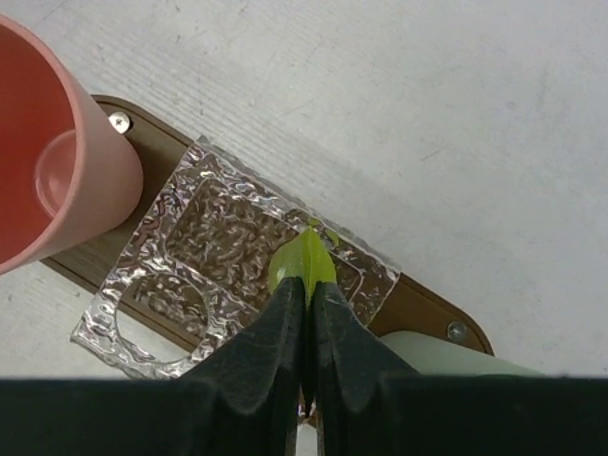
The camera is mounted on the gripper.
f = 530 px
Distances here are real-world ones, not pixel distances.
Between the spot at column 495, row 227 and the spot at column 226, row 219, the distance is 7.5 in.
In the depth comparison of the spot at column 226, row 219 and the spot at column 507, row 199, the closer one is the spot at column 226, row 219.
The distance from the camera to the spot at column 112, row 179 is 8.2 in.
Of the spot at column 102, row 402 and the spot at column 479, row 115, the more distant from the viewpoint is the spot at column 479, row 115.
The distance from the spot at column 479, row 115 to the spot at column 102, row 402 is 12.9 in.
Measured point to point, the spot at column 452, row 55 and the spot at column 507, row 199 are 3.8 in apart.
